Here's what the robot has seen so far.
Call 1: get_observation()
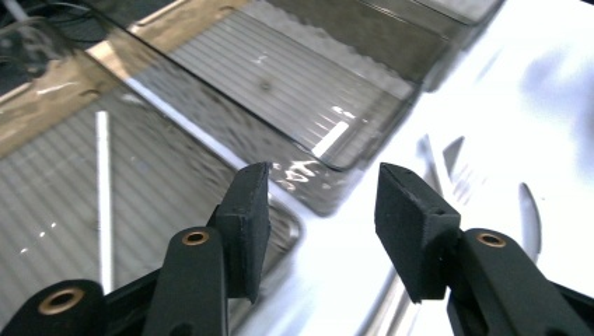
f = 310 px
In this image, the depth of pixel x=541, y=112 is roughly 29.7 centimetres.
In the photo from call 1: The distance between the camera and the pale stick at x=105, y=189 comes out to 24.2 centimetres.
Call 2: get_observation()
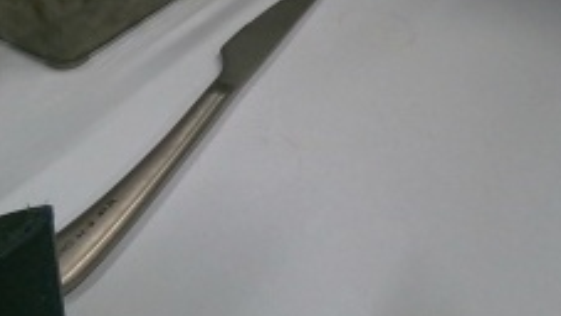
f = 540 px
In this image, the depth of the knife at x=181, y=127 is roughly 20.9 centimetres.
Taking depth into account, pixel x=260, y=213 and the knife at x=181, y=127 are 5.0 centimetres apart.
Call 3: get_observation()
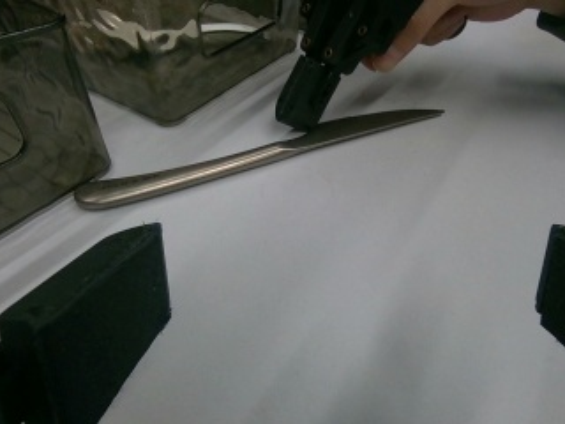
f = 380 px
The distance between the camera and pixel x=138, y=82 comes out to 22.7 centimetres.
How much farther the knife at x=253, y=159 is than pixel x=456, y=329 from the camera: 6.2 centimetres.
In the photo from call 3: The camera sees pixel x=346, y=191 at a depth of 21.0 centimetres.
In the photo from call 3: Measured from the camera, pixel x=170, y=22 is 20.4 centimetres away.
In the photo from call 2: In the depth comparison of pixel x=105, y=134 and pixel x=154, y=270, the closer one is pixel x=154, y=270.
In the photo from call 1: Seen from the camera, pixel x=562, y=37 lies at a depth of 35.2 centimetres.
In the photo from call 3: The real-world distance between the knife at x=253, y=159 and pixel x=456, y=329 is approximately 13.5 centimetres.
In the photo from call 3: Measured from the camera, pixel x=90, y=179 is 20.8 centimetres away.
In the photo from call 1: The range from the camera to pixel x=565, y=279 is 22.1 centimetres.
